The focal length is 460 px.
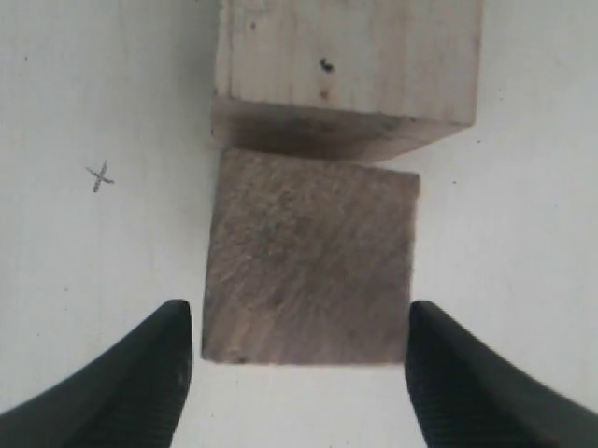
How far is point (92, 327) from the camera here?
0.149m

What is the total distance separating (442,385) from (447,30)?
0.076 m

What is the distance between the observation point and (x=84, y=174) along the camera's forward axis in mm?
151

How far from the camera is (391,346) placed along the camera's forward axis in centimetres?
9.7

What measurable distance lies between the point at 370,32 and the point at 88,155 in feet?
0.331

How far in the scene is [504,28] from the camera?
0.582 ft

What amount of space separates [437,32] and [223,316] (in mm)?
76

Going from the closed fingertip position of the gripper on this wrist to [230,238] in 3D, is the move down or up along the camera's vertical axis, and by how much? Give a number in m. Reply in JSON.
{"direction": "up", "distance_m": 0.025}

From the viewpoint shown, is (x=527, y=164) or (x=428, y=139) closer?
(x=428, y=139)

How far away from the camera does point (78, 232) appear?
0.491 feet

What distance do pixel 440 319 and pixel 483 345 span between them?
0.040ft

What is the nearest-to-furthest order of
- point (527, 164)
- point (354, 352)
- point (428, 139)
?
point (354, 352)
point (428, 139)
point (527, 164)

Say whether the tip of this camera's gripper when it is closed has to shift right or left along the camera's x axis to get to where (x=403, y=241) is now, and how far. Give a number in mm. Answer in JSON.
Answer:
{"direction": "right", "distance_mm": 23}

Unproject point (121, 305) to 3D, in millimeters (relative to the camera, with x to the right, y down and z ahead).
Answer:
(-57, 32, 151)

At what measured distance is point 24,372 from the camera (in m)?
0.145

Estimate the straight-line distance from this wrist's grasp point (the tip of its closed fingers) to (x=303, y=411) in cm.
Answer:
5.4

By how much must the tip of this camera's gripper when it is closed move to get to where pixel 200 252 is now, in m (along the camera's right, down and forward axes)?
(-0.032, -0.016, 0.035)

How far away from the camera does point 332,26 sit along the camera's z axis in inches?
3.85

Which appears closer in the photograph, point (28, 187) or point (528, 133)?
point (28, 187)

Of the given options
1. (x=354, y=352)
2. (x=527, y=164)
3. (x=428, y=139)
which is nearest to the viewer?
(x=354, y=352)

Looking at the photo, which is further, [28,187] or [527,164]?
[527,164]

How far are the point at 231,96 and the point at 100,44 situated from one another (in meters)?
0.085

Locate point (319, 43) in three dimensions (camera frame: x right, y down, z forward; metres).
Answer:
(0.004, -0.034, 0.097)

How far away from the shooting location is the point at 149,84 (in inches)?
6.12

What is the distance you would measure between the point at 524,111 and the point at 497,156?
2.1cm

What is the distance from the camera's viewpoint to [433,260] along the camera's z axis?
0.169m

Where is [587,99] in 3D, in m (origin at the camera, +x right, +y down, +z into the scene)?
(0.113, -0.042, 0.182)
